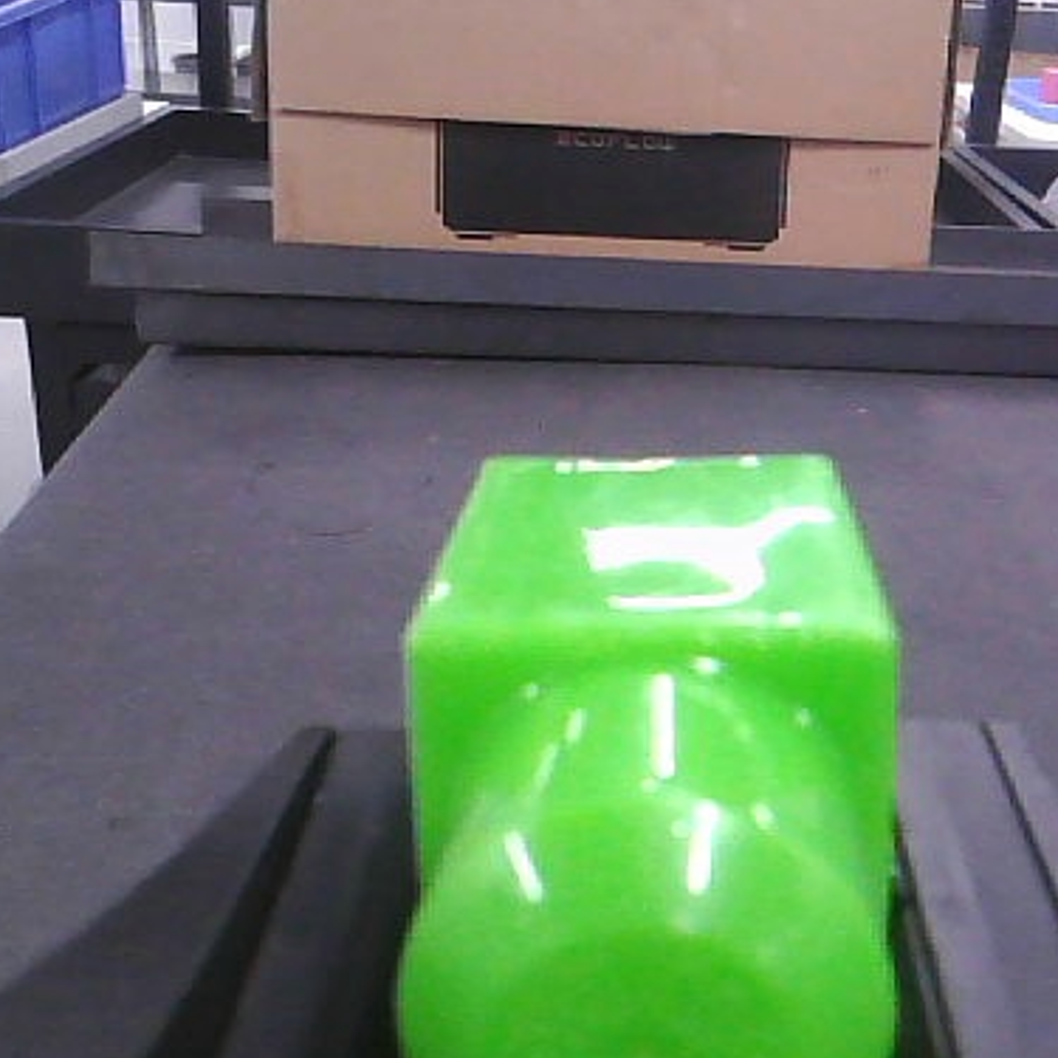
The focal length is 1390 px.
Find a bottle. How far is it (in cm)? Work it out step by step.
Location: (655, 639)
Edge pixels: (417, 806), (891, 810)
Apparent size = sqrt((891 - 417)**2 + (810 - 806)**2) = 474 px
Real size ~ 3.0 cm
Distance = focal length * real size / apparent size = 1390 * 3.0 / 474 = 8.8 cm
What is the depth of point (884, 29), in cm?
93.0
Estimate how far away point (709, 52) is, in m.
0.925
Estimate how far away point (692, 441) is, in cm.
86.1
